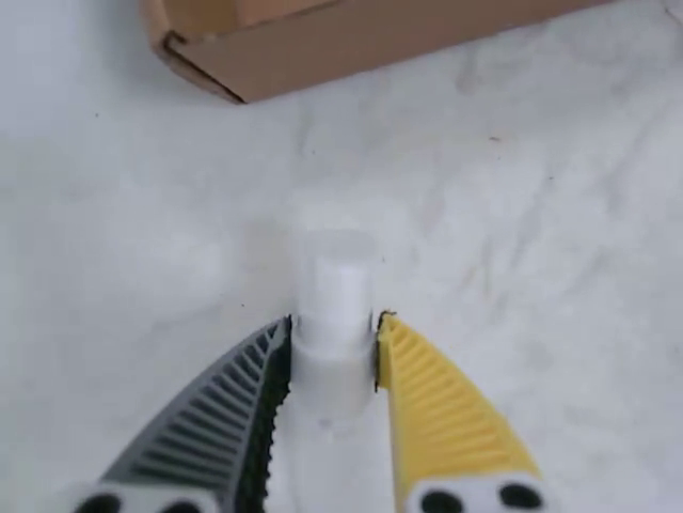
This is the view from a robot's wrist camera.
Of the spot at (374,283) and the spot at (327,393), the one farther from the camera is the spot at (374,283).
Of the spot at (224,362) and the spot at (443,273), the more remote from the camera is the spot at (443,273).
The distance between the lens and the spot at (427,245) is 170 millimetres.
